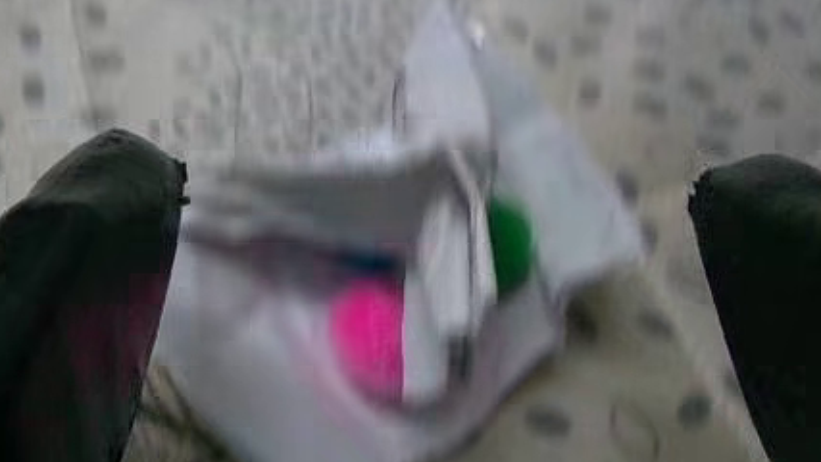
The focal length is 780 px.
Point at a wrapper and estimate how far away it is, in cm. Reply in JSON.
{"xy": [395, 312], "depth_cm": 13.4}
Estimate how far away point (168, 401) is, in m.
0.136
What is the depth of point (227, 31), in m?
0.187
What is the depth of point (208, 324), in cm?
14.3
